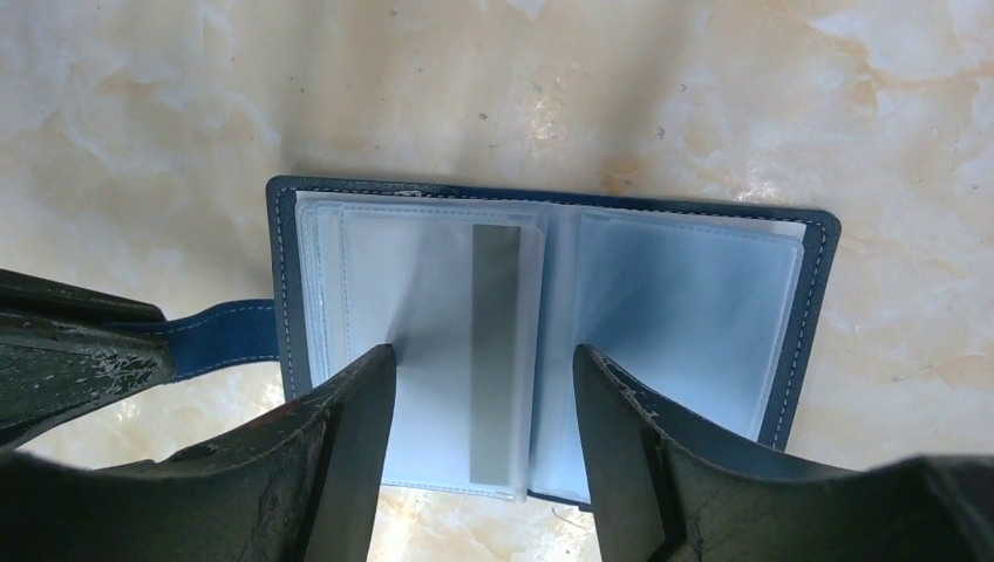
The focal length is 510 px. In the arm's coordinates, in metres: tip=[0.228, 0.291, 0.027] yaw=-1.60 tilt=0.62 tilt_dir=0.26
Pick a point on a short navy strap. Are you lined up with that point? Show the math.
Short navy strap: pixel (222, 338)
Spot straight below the gripper: (483, 354)
Gap right in the picture ~ -0.076 m
Gap up in the picture ~ 0.004 m
Picture right, in the arm's axes = (cos(yaw), sin(yaw)) = (cos(-1.60), sin(-1.60)) = (-0.029, -1.000)
Picture up, in the arm's axes = (-sin(yaw), cos(yaw)) = (1.000, -0.029)
Move = gap right * picture right + gap up * picture up = -0.076 * (-0.029, -1.000) + 0.004 * (1.000, -0.029) = (0.006, 0.076) m
Target = tip + move = (0.228, 0.291) + (0.006, 0.076) = (0.234, 0.367) m
Distance to move = sqrt(0.006**2 + 0.076**2) = 0.076 m
Lined up (within 0.02 m)? 0.076 >= 0.02, so no
